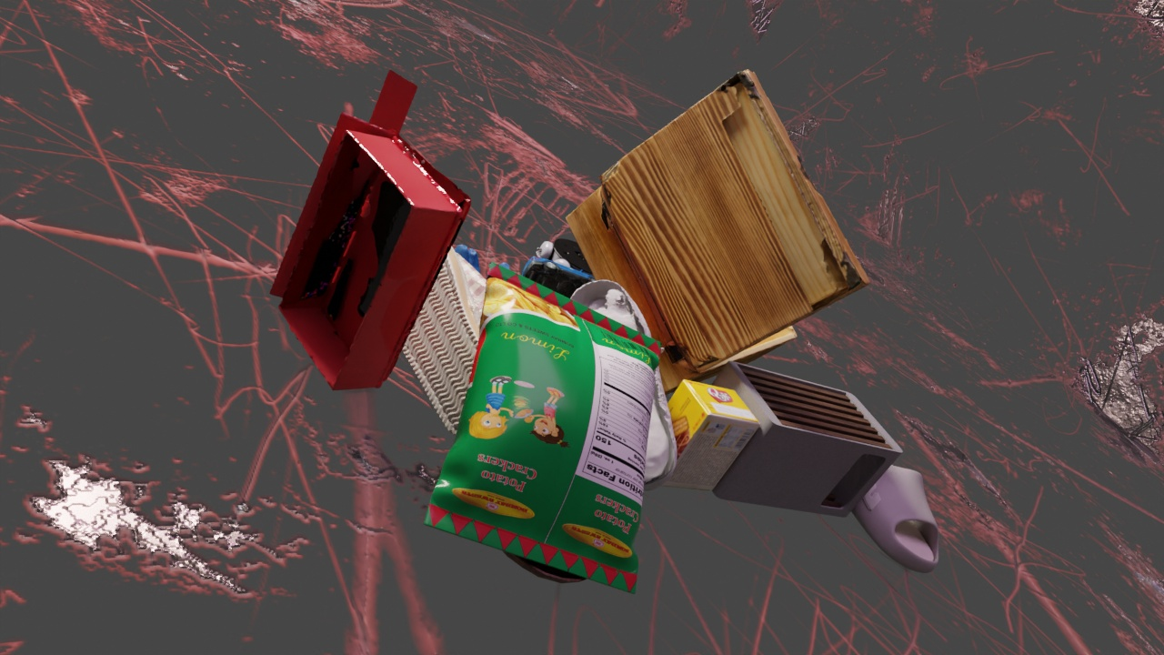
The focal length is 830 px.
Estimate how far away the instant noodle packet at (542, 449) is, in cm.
73.4
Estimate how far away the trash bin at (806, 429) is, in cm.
102.2
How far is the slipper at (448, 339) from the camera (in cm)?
86.0
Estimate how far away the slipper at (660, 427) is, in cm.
90.7
